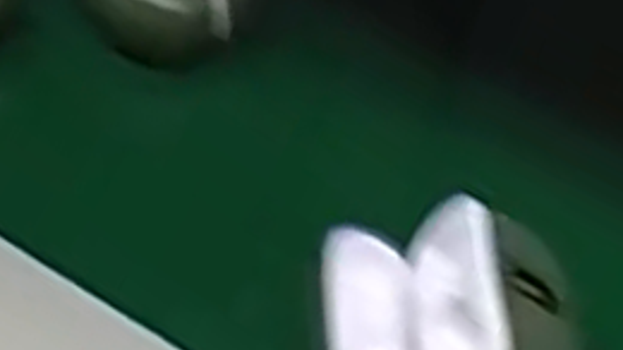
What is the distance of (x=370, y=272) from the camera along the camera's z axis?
1.291ft

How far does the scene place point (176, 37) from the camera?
0.48m

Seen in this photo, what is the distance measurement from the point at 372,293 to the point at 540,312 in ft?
0.14

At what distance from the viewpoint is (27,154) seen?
21.06 inches

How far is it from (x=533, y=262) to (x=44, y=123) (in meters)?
0.21

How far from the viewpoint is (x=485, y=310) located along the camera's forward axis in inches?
14.38

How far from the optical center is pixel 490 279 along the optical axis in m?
0.37

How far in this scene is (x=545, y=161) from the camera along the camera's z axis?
0.83 metres

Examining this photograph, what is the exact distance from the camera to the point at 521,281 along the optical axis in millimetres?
381

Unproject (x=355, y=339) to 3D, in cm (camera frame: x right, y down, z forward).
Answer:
(1.0, 3.8, 37.8)

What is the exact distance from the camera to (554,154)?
834 mm

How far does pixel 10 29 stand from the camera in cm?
49.2

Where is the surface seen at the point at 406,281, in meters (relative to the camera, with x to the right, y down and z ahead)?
(0.023, 0.026, 0.399)

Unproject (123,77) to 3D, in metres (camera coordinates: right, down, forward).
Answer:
(-0.064, -0.033, 0.547)

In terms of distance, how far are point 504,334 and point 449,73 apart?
436 millimetres

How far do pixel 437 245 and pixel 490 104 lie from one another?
41.0 cm
